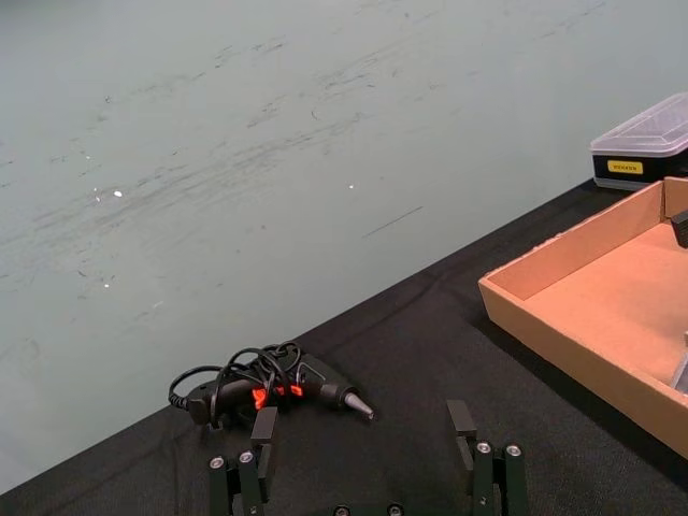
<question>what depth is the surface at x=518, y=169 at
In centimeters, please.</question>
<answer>79.0cm.</answer>
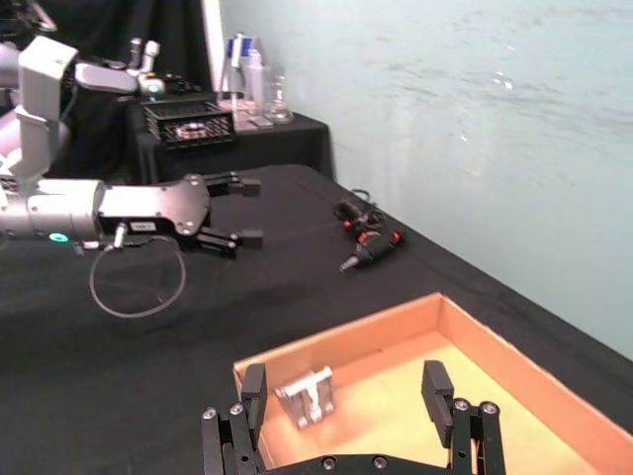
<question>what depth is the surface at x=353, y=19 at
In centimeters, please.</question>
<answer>107.8cm.</answer>
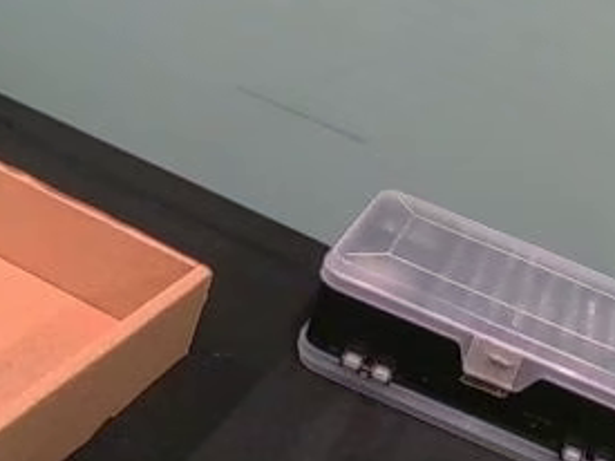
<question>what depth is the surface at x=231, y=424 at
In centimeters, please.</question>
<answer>32.2cm.</answer>
